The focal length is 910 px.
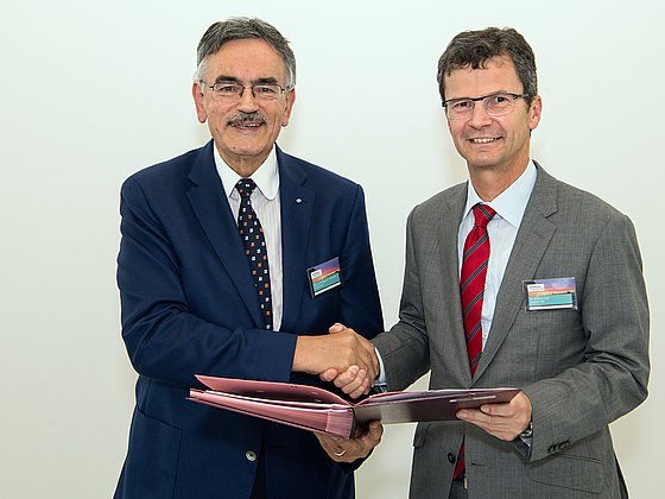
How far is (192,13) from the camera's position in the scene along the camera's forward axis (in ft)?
12.5

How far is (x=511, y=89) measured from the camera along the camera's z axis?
2427mm

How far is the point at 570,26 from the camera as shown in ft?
12.5

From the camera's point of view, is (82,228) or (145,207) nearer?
(145,207)

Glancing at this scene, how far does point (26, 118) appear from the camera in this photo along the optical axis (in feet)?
12.7

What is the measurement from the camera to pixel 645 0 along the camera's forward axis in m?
3.79

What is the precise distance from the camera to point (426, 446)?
253 cm

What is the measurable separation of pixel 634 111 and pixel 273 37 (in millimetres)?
1888

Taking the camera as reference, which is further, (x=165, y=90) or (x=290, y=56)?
(x=165, y=90)

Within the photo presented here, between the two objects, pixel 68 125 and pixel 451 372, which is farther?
pixel 68 125

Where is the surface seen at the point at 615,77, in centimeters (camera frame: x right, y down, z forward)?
(120, -73, 382)

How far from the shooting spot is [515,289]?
2335 mm

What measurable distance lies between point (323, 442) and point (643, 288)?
965mm

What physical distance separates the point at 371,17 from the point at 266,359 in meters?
1.93

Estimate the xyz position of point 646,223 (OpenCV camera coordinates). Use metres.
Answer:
(1.36, -0.11, 3.89)

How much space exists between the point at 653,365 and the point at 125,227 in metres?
2.49

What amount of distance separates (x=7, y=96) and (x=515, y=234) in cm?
243

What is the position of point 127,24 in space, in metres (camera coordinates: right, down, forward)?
(-0.86, -0.95, 3.83)

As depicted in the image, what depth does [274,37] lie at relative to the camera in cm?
263

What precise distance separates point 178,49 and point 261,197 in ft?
4.65

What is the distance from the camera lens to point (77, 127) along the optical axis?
3885 millimetres
